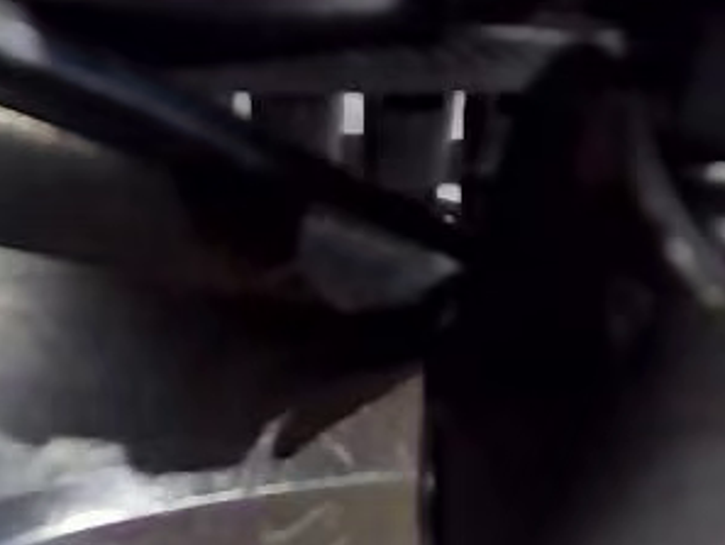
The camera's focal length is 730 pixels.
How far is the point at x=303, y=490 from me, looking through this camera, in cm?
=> 9.8 centimetres
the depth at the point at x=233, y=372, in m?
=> 0.081 metres
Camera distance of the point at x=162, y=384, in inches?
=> 3.1 inches
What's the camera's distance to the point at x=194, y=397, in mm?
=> 80 millimetres
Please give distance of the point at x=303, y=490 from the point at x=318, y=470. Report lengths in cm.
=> 0.4 centimetres
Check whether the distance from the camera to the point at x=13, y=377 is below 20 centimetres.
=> yes
